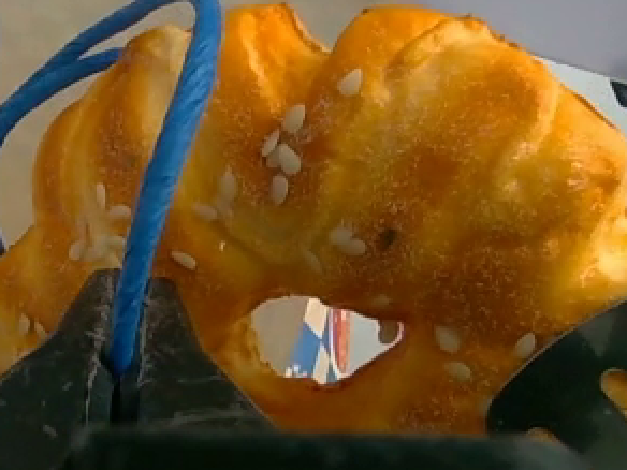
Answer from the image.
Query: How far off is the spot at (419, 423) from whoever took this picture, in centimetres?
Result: I'd say 14.5 centimetres.
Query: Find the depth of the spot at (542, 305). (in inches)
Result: I'd say 5.2 inches.
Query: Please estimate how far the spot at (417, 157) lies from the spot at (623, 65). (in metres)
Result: Straight line: 0.871 metres.
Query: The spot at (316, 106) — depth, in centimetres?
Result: The camera is 13.7 centimetres from the spot at (316, 106).
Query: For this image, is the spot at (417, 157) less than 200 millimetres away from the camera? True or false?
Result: true
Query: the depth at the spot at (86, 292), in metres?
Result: 0.130 metres, roughly.
